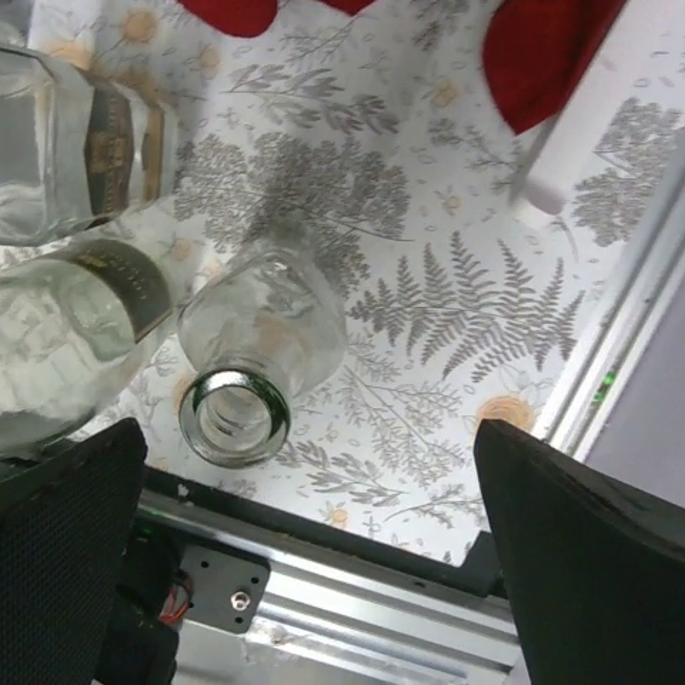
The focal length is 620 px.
Suppose a fan blew on the labelled bottle @ 4,150 from the side that faces away from the centre of the picture. Which way would it get pushed, right or left?

right

To lose sight of the labelled bottle @ 4,150 as quickly as possible by panning, which way should the camera go, left or right?

right

